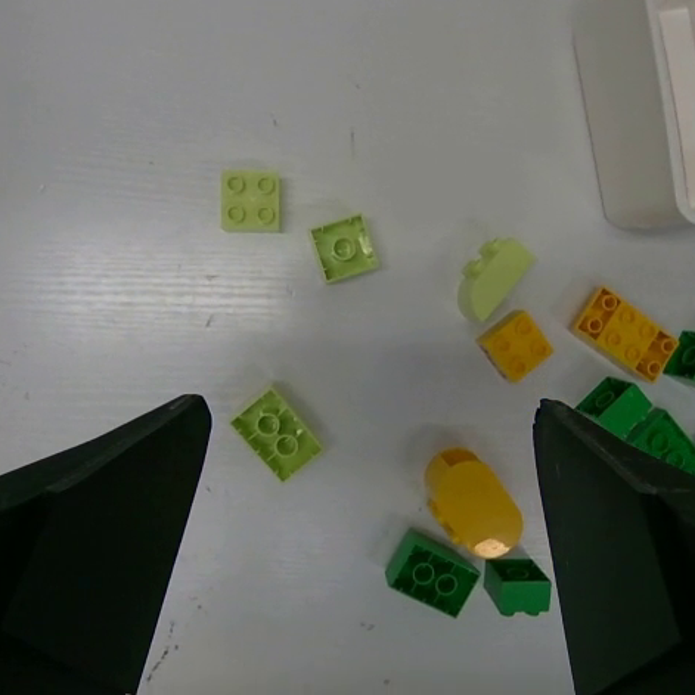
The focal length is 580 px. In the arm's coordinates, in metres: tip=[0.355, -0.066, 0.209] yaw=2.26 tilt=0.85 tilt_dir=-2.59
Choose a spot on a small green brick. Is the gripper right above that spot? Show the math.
Small green brick: at (518, 585)
Going straight down, the gripper lands at: (324, 360)
Offset right in the picture ≈ 0.113 m
Offset up in the picture ≈ -0.132 m
Picture right, in the arm's axes = (cos(yaw), sin(yaw)) = (cos(2.26), sin(2.26)) = (-0.636, 0.772)
Picture up, in the arm's axes = (-sin(yaw), cos(yaw)) = (-0.772, -0.636)
Move = offset right * picture right + offset up * picture up = 0.113 * (-0.636, 0.772) + (-0.132) * (-0.772, -0.636) = (0.030, 0.171) m
Target = tip + move = (0.355, -0.066) + (0.030, 0.171) = (0.385, 0.105) m
Distance to move = sqrt(0.030^2 + 0.171^2) = 0.174 m
Lined up (within 0.02 m)? 0.174 >= 0.02, so no
